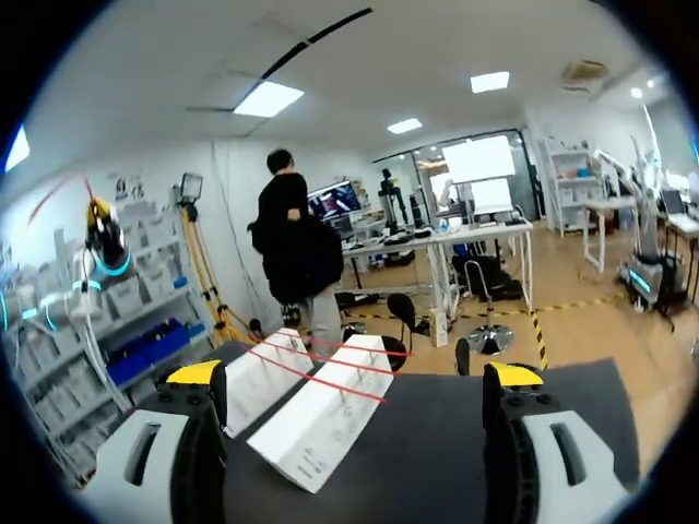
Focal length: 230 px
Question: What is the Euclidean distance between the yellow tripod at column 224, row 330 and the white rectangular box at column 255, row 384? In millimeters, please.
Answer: 1688 mm.

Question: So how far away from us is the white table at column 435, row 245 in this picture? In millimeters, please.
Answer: 1809 mm.

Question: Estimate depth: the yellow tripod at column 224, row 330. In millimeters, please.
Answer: 1750 mm.

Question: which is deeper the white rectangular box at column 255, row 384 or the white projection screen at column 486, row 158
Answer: The white projection screen.

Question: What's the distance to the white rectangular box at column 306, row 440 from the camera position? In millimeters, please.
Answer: 218 mm.

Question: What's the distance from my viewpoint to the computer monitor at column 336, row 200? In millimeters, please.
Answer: 2520 mm.

